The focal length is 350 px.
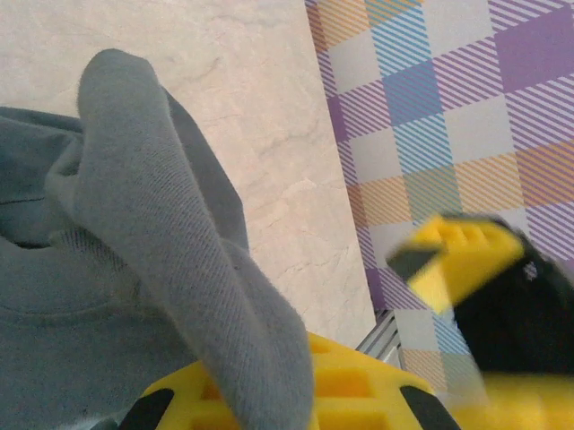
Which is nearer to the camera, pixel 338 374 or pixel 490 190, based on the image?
pixel 338 374

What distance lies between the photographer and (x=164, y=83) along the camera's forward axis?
1.167 ft

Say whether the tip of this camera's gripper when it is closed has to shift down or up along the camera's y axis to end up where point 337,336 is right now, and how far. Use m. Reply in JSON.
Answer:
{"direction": "down", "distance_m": 0.150}

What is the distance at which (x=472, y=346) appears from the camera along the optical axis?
18.9 centimetres

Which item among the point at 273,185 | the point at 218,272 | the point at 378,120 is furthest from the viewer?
the point at 378,120

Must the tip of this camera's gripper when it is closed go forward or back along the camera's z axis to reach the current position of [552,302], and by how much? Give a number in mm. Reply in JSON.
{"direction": "forward", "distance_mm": 71}

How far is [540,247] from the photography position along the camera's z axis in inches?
21.04

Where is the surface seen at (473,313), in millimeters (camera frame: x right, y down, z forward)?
(107, 55, 195)

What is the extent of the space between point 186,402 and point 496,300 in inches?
7.27

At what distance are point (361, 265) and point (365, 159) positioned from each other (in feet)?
0.66

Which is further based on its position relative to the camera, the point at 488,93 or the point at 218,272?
the point at 488,93

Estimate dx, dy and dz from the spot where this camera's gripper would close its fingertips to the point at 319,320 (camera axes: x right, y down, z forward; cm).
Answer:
(5.4, 11.5, 41.6)

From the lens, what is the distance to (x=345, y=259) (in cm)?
59.0

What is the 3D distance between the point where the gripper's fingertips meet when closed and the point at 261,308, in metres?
0.03

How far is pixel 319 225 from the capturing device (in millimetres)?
541

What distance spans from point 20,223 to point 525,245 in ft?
0.94

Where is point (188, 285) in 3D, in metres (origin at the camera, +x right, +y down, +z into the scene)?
(-0.017, 0.012, 0.062)

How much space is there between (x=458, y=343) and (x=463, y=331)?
20.76 inches

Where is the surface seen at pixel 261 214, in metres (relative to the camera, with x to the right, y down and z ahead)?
(-0.026, -0.002, 0.443)

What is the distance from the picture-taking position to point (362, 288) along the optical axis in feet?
2.04

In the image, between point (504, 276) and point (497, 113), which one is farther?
point (497, 113)

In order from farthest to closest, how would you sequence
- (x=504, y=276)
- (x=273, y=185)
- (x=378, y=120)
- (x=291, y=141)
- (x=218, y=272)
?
(x=378, y=120), (x=291, y=141), (x=273, y=185), (x=504, y=276), (x=218, y=272)

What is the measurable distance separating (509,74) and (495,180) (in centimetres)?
15.6

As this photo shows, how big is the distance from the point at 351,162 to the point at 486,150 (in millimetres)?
233

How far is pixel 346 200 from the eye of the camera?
61.9cm

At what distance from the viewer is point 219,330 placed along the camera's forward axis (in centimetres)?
5.9

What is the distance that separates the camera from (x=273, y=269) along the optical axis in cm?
44.8
